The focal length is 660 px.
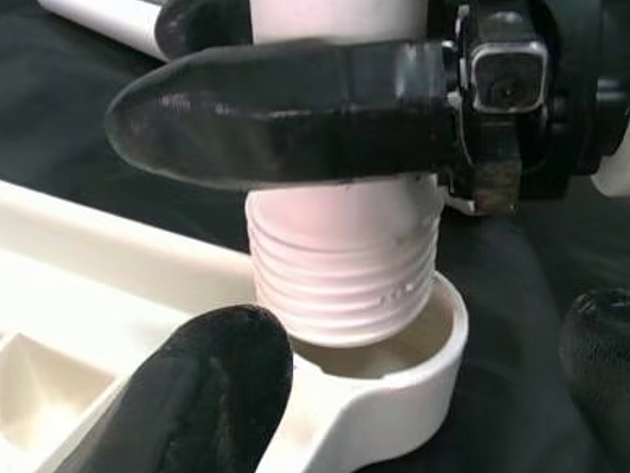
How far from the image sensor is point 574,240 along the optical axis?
0.274 m

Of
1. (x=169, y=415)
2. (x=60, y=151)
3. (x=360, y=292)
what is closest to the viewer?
(x=169, y=415)

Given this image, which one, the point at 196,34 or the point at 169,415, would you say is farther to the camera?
the point at 196,34

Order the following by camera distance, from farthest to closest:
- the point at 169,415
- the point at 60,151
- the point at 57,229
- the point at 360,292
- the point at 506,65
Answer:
the point at 60,151 > the point at 57,229 > the point at 360,292 > the point at 506,65 > the point at 169,415

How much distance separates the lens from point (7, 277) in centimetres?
23.0

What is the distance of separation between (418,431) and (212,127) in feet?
0.368

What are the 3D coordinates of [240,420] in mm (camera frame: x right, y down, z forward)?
(-9, 22, 80)

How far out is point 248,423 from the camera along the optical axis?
8.3 cm

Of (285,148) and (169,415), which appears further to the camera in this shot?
(285,148)

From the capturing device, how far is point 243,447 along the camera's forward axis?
8.1 cm

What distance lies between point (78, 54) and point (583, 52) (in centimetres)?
38.9

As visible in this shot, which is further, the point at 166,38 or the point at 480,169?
the point at 166,38

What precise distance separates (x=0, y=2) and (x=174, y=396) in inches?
20.79

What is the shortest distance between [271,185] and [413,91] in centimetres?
3.2

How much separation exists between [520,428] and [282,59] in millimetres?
139

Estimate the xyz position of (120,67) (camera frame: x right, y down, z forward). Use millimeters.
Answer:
(-117, -102, 418)

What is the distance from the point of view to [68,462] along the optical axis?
6.6cm

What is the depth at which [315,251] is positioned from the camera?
159 millimetres

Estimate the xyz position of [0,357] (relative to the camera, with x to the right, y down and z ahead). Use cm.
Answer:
(-9.1, 3.5, 19.7)

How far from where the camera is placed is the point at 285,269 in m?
0.167

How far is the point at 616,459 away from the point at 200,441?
0.171 feet

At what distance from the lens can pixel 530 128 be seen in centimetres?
11.7

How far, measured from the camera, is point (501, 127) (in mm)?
113
